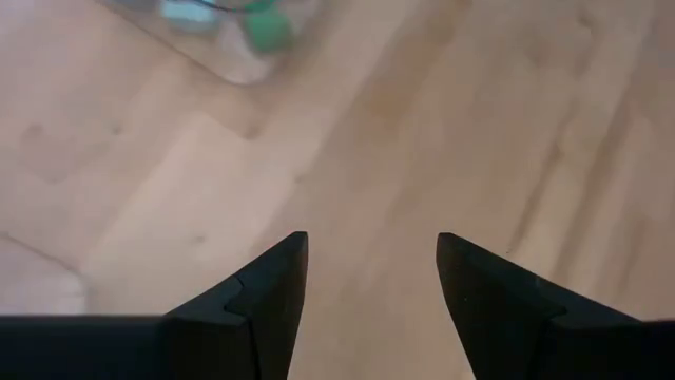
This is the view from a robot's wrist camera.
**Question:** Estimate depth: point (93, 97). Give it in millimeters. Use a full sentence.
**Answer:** In this image, the depth of point (93, 97) is roughly 248 millimeters.

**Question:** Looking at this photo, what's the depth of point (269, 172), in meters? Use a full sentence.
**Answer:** Looking through the camera, point (269, 172) is about 0.265 meters away.

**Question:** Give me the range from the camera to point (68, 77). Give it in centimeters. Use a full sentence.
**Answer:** Point (68, 77) is at a depth of 24.7 centimeters.

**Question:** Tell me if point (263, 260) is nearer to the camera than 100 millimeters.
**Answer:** Yes.

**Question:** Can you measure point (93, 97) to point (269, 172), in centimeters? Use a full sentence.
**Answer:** Between point (93, 97) and point (269, 172), the distance is 13.8 centimeters.

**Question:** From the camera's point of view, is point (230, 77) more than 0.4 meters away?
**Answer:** No.

